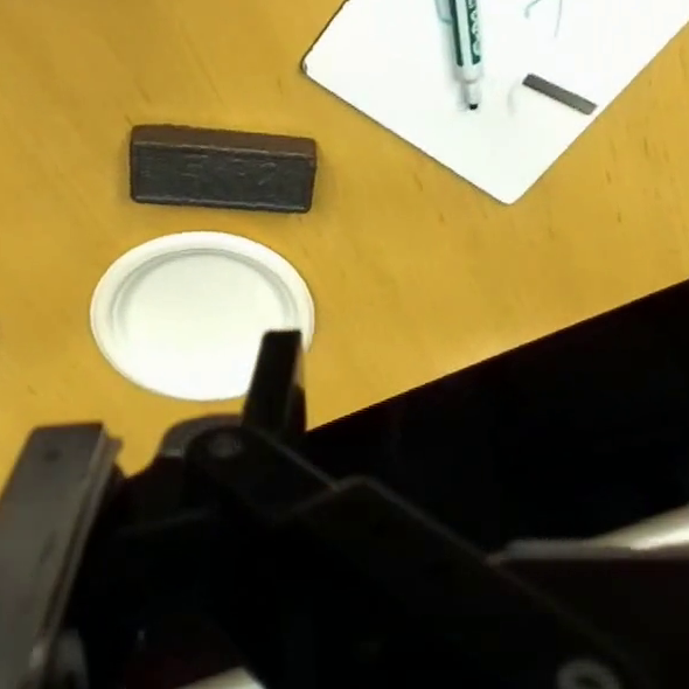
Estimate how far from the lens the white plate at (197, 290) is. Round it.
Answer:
0.67 m
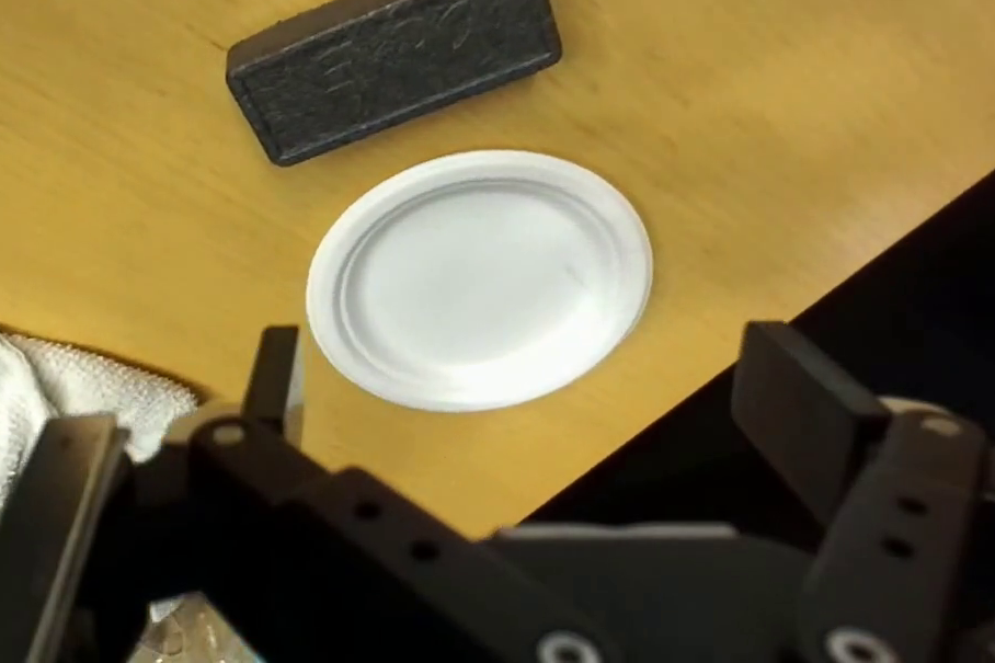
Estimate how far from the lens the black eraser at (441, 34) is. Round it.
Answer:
0.31 m
